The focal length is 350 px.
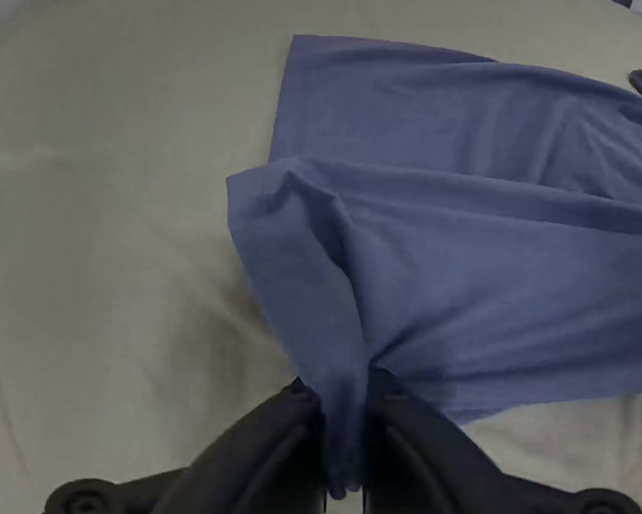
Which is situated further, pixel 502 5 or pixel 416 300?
pixel 502 5

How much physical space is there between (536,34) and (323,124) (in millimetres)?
371

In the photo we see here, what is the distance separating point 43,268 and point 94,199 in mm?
59

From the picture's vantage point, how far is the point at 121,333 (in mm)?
169

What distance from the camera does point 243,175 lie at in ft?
0.674

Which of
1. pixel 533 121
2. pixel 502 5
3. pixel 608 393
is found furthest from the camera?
pixel 502 5

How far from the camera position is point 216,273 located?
0.186 meters

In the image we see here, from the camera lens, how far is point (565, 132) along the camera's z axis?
0.731 feet

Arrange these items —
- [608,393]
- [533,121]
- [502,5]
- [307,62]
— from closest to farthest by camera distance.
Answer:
[608,393]
[533,121]
[307,62]
[502,5]

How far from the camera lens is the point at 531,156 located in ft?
0.686

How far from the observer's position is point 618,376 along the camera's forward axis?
0.466 ft

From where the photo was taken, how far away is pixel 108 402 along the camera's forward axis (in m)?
0.153

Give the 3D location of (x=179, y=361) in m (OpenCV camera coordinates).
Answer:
(-0.072, 0.054, 0.164)

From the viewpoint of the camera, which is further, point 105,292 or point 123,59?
point 123,59

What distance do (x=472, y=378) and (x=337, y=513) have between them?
0.088 metres

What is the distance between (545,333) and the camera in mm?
151

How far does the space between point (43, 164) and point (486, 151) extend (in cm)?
34.3

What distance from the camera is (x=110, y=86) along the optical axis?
0.265 meters

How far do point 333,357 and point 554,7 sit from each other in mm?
715

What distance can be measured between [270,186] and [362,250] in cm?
6.5

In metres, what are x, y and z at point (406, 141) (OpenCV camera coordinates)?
(0.057, -0.077, 0.219)

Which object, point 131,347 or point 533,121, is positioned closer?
point 131,347

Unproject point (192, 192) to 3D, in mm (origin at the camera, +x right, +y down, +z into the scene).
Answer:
(-82, -40, 209)
